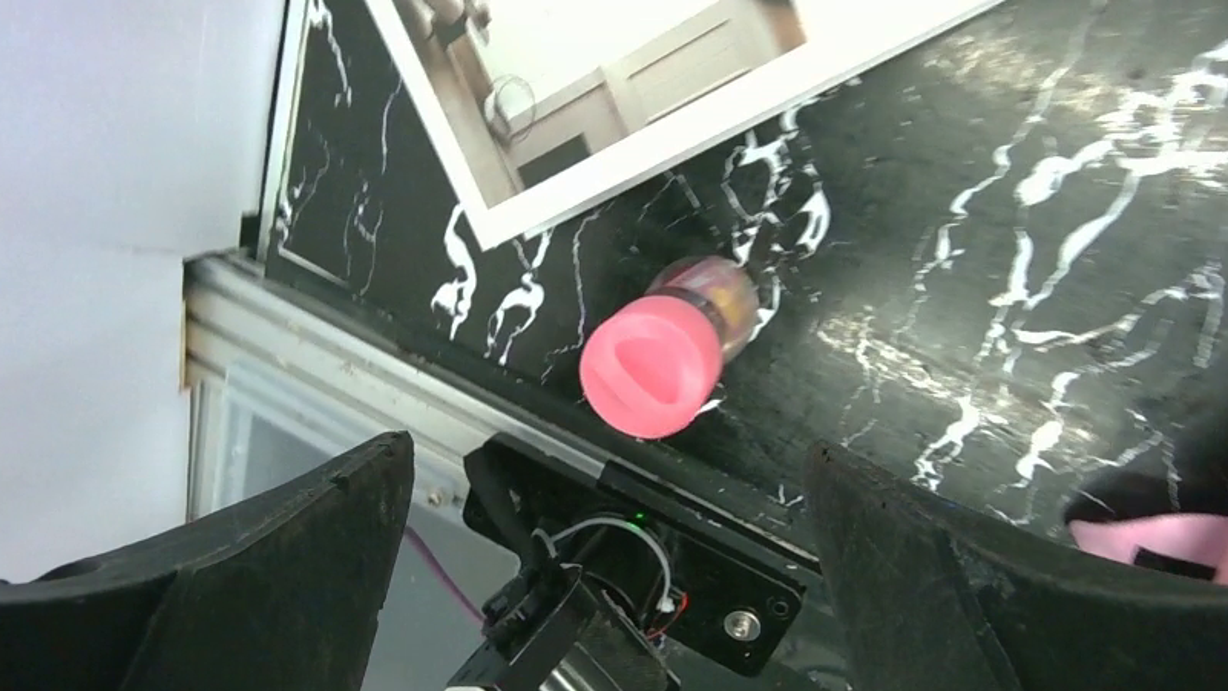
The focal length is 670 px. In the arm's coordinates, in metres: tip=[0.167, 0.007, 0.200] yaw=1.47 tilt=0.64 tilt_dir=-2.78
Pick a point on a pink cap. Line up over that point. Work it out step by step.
Pink cap: at (650, 366)
Going straight down, the gripper lands at: (669, 375)
Error right in the picture ≈ -0.006 m
Error up in the picture ≈ 0.001 m
Picture right, in the arm's axes = (cos(yaw), sin(yaw)) = (cos(1.47), sin(1.47)) = (0.101, 0.995)
Picture up, in the arm's axes = (-sin(yaw), cos(yaw)) = (-0.995, 0.101)
Move = error right · picture right + error up · picture up = -0.006 · (0.101, 0.995) + 0.001 · (-0.995, 0.101) = (-0.002, -0.006) m
Goal = tip + move = (0.167, 0.007) + (-0.002, -0.006) = (0.165, 0.001) m
Distance to move = √((-0.002)² + (-0.006)²) = 0.006 m
Already lined up (within 0.02 m)? 0.006 < 0.02, so yes
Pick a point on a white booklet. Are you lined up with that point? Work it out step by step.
White booklet: at (636, 77)
Going straight down, the gripper lands at: (669, 375)
Error right in the picture ≈ -0.037 m
Error up in the picture ≈ 0.095 m
Picture right, in the arm's axes = (cos(yaw), sin(yaw)) = (cos(1.47), sin(1.47)) = (0.101, 0.995)
Picture up, in the arm's axes = (-sin(yaw), cos(yaw)) = (-0.995, 0.101)
Move = error right · picture right + error up · picture up = -0.037 · (0.101, 0.995) + 0.095 · (-0.995, 0.101) = (-0.098, -0.027) m
Goal = tip + move = (0.167, 0.007) + (-0.098, -0.027) = (0.069, -0.020) m
Distance to move = √((-0.098)² + (-0.027)²) = 0.102 m
Lined up (within 0.02 m)? 0.102 ≥ 0.02, so no
